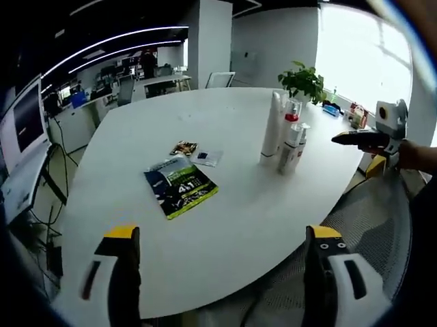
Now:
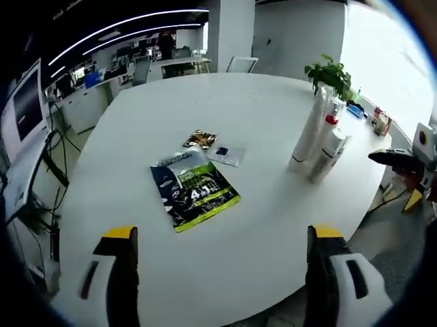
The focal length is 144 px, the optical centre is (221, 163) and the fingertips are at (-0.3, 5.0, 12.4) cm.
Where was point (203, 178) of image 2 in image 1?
[188, 177]
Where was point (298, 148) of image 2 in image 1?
[265, 145]
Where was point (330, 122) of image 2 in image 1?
[289, 119]
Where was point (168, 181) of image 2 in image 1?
[160, 181]
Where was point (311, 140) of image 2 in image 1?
[274, 137]
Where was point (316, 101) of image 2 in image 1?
[272, 104]
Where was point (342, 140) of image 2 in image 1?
[299, 132]
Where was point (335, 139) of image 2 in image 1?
[293, 132]
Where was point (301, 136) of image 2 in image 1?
[265, 135]
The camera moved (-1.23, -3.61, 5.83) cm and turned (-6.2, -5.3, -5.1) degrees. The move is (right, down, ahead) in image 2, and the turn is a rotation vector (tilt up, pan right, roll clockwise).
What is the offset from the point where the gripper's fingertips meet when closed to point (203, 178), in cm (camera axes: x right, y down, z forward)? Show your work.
In image 1: (188, 177)
Lens distortion: small
Without the rotation = (188, 177) rotated by (6.2, 5.3, 5.1) degrees = (201, 159)
Parallax in y = 159 - 178 = -19 px
Pixels from centre = 159 - 163 = -4 px
Depth = (focal length × move down - pixels from centre × move ahead) / parallax = (144 × (-3.61) - (-4) × 5.83) / (-19) = (-519.84 - (-23.32)) / (-19) = -496.52 / (-19) = 26.1 cm
Right of the camera = (x - centre x) × depth / focal length = (203 - 221) × 26.1 / 144 = -3.3 cm
Down from the camera = (y - centre y) × depth / focal length = (178 - 163) × 26.1 / 144 = 2.7 cm
From the fingertips = (right, down, depth) - fingertips = (-3.3, 2.7, 26.1) - (-0.3, 5.0, 12.4) = (-3.0, -2.3, 13.7) cm
Is that point where the fingertips would close? no
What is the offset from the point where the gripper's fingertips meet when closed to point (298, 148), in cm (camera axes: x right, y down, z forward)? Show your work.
In image 1: (265, 145)
Lens distortion: too large to triangulate
Estimated depth ≈ 24.4 cm
Right of the camera ≈ 14.7 cm
Down from the camera ≈ -2.9 cm
From the fingertips = (right, down, depth) - fingertips = (14.7, -2.9, 24.4) - (-0.3, 5.0, 12.4) = (15.0, -7.9, 12.0) cm
Is that point where the fingertips would close? no
